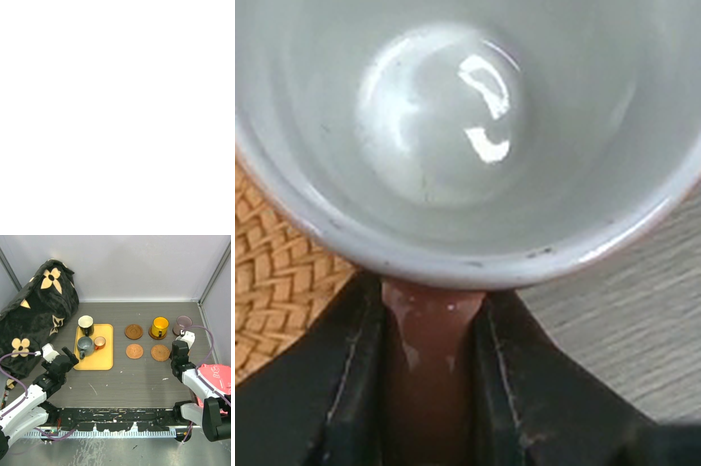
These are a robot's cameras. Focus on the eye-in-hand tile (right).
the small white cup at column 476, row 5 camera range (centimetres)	14.8
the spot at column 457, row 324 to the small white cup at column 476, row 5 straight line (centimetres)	5.9
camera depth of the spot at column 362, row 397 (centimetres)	9.2
